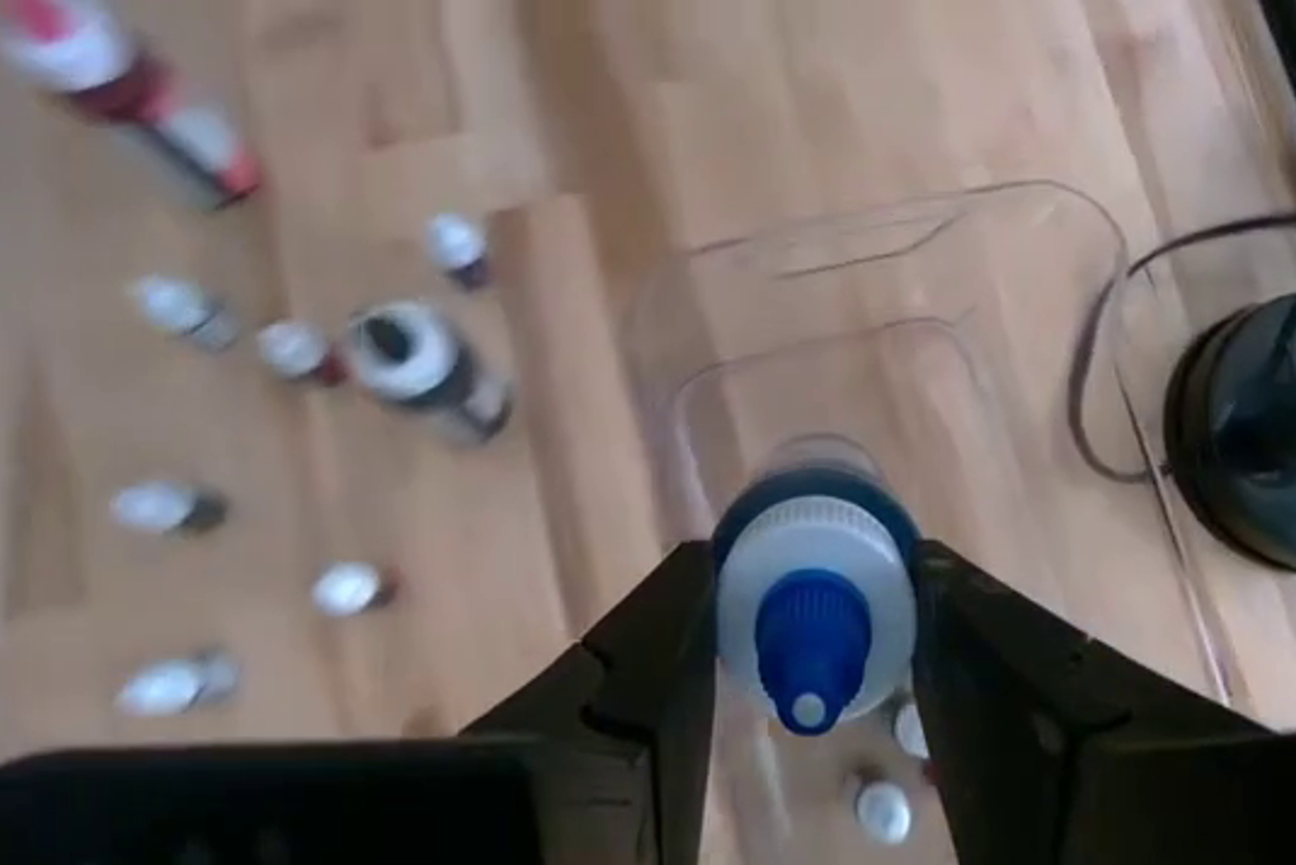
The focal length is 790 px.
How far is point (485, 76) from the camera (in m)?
0.362
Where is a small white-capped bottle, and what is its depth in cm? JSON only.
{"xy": [187, 313], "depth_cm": 30.1}
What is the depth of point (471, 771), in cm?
3.5
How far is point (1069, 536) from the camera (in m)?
0.350
